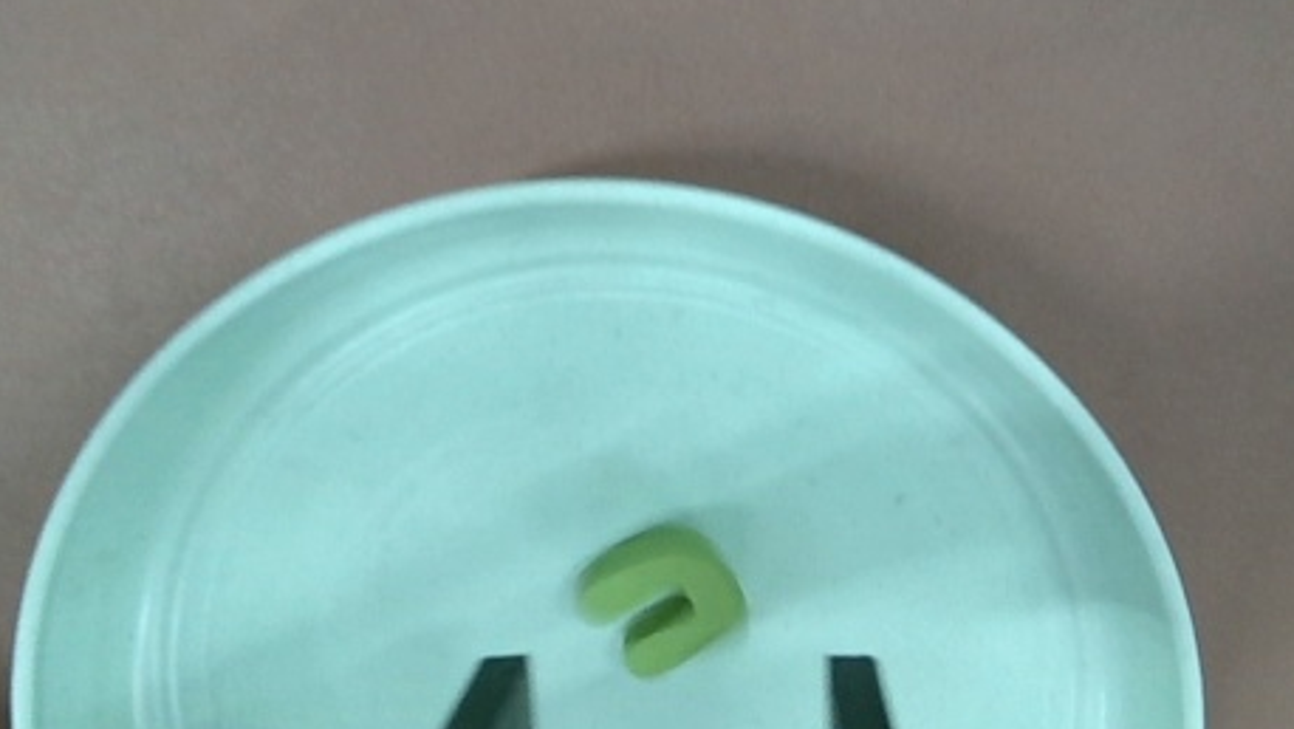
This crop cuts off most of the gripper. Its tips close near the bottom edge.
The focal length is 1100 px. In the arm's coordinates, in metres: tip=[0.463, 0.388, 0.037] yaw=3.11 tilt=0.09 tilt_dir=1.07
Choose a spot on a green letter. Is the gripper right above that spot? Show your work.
Green letter: at (665, 597)
Going straight down, the gripper lands at: (689, 634)
Error right in the image ≈ -0.005 m
Error up in the image ≈ 0.003 m
Image right, in the arm's axes = (cos(yaw), sin(yaw)) = (cos(3.11), sin(3.11)) = (-1.000, 0.032)
Image up, in the arm's axes = (-sin(yaw), cos(yaw)) = (-0.032, -1.000)
Move = error right × image right + error up × image up = -0.005 × (-1.000, 0.032) + 0.003 × (-0.032, -1.000) = (0.005, -0.003) m
New position = tip + move = (0.463, 0.388) + (0.005, -0.003) = (0.468, 0.385) m
Length of the move = √(0.005² + (-0.003)²) = 0.006 m
Lined up (within 0.02 m)? 0.006 < 0.02, so yes
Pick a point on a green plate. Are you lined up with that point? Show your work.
Green plate: at (264, 532)
Going straight down, the gripper lands at: (689, 634)
Error right in the image ≈ -0.076 m
Error up in the image ≈ 0.015 m
Image right, in the arm's axes = (cos(yaw), sin(yaw)) = (cos(3.11), sin(3.11)) = (-1.000, 0.032)
Image up, in the arm's axes = (-sin(yaw), cos(yaw)) = (-0.032, -1.000)
Move = error right × image right + error up × image up = -0.076 × (-1.000, 0.032) + 0.015 × (-0.032, -1.000) = (0.076, -0.017) m
New position = tip + move = (0.463, 0.388) + (0.076, -0.017) = (0.539, 0.371) m
Length of the move = √(0.076² + (-0.017)²) = 0.078 m
Lined up (within 0.02 m)? 0.078 ≥ 0.02, so no
